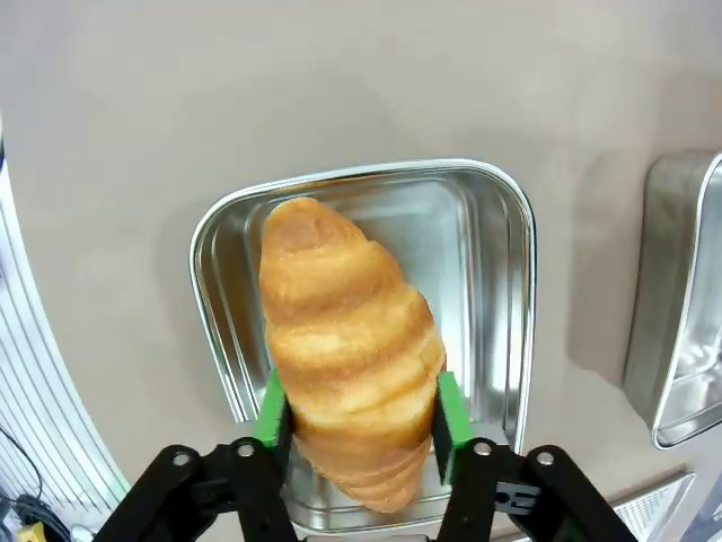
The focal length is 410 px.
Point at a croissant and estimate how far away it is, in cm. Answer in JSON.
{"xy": [344, 338], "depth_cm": 11.2}
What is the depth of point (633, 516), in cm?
30.1
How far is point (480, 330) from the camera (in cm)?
20.2
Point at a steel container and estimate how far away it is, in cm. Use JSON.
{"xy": [496, 282], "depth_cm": 18.1}
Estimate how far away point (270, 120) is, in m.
0.18
